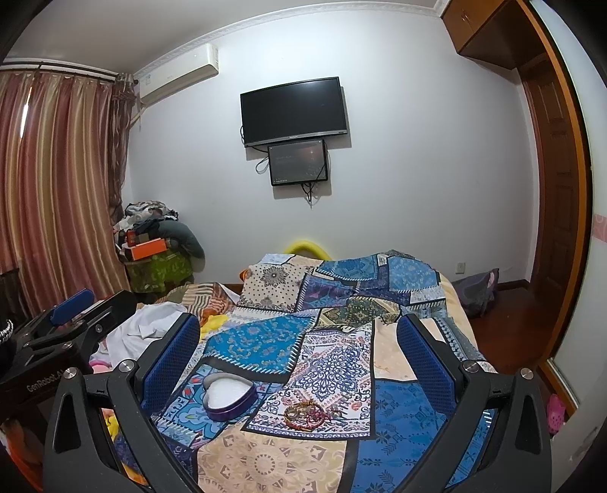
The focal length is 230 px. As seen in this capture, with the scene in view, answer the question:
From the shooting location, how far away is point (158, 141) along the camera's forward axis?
173.7cm

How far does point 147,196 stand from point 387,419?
7.894ft

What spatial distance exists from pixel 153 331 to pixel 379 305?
0.850m

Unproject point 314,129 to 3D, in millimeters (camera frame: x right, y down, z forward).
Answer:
(125, -816, 1419)

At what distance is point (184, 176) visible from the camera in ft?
5.831

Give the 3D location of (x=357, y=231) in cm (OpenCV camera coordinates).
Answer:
(43.8, -13.7, 163.0)

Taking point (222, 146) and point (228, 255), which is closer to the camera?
point (222, 146)

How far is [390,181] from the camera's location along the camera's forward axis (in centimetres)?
148.0

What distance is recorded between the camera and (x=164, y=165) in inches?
70.37

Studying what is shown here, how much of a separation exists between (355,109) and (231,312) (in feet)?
4.866

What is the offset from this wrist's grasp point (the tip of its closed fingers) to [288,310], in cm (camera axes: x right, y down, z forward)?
(-2.5, 16.3, 65.0)

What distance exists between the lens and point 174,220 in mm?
1687

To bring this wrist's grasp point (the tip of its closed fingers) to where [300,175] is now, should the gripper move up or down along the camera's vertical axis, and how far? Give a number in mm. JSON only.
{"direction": "up", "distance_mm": 543}

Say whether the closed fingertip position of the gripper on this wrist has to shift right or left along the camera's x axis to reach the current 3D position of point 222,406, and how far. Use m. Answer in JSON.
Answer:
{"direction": "left", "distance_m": 0.123}

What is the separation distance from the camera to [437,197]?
1428mm

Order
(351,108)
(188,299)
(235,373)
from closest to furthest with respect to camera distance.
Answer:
(235,373) → (188,299) → (351,108)

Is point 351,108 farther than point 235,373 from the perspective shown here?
Yes

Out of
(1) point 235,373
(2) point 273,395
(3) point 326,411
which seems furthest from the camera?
(1) point 235,373

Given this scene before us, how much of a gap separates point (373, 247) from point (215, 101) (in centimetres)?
170.2

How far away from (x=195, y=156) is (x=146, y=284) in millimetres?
1112

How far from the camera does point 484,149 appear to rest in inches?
48.09

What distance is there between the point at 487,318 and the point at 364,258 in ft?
3.814

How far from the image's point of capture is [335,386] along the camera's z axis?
32.3 centimetres

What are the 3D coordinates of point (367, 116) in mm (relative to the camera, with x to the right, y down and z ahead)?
(496, -933, 1382)

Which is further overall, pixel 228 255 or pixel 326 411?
pixel 228 255

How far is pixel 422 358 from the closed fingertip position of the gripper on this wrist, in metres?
0.072

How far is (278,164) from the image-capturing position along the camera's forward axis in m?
1.532
